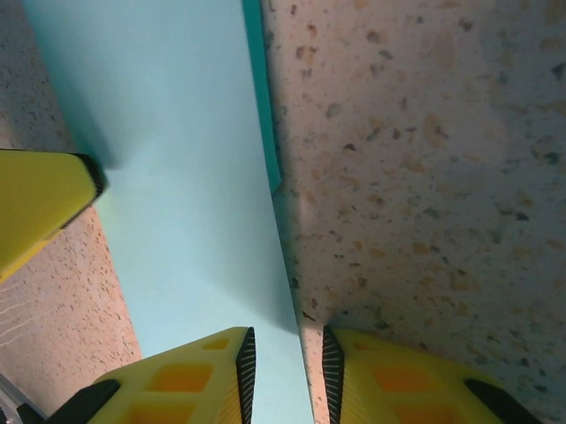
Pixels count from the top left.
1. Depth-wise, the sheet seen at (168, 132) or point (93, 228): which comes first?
Pretty sure it's the sheet seen at (168, 132).
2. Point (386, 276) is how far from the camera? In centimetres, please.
Point (386, 276) sits about 7.6 centimetres away.
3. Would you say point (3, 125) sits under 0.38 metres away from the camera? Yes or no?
yes
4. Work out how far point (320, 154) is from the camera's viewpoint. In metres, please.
The camera is 0.076 metres from point (320, 154).
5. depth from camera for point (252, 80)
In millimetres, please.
The camera is 79 millimetres from point (252, 80).
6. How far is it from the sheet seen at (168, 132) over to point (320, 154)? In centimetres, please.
About 5.1 centimetres, straight-line.
